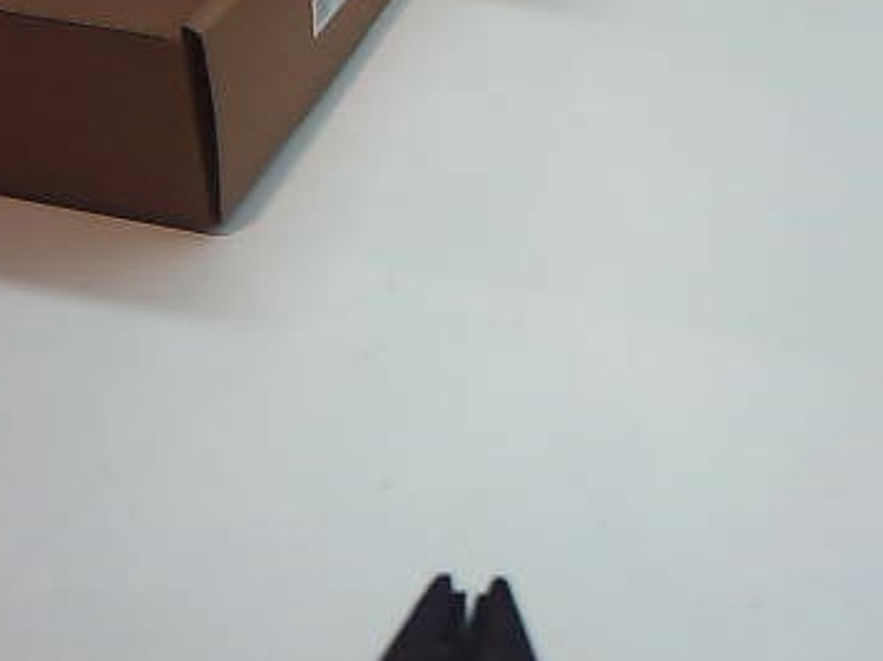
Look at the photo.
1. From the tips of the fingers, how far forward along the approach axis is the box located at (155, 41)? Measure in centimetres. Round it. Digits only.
19
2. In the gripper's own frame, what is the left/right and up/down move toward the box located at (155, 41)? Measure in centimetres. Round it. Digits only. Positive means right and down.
[-10, 3]
